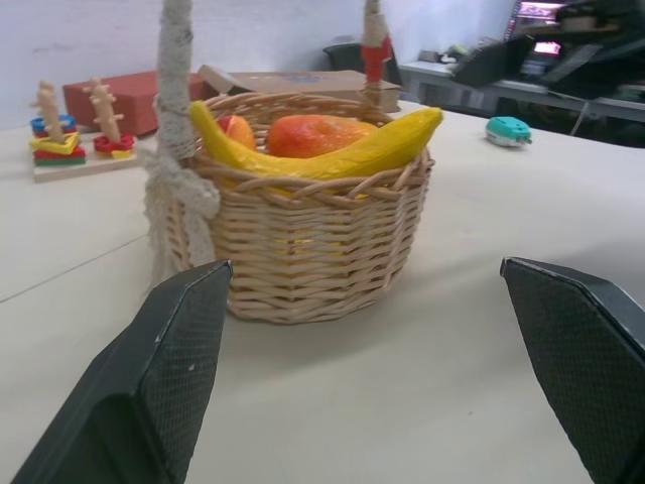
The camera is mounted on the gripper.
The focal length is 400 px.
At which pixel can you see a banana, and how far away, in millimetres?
x=333, y=157, 233 mm
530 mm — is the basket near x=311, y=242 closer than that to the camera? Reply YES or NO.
YES
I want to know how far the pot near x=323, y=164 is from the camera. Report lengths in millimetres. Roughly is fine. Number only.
no pot in view
